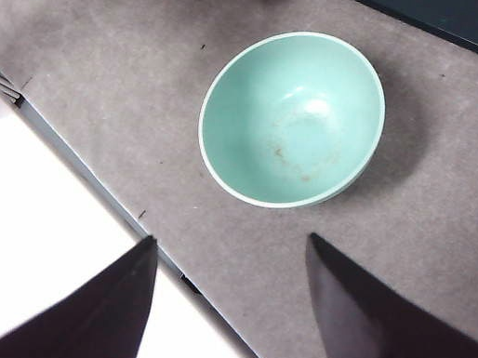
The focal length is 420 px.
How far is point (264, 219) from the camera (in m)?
0.307
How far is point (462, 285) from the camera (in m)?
0.247
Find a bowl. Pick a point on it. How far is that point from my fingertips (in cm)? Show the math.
Where the fingertips would meet: pixel (233, 248), depth ~ 12.3 cm
Bowl: pixel (291, 116), depth ~ 32.0 cm
Ahead = object depth - fingertip depth = 32.0 - 12.3 = 19.7 cm
Right of the fingertips ~ 4.6 cm
Down from the fingertips ~ -5.3 cm
Total distance = sqrt(ahead**2 + right**2 + down**2) = sqrt(19.7**2 + 4.6**2 + (-5.3)**2) = 20.9 cm
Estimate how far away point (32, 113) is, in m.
0.443
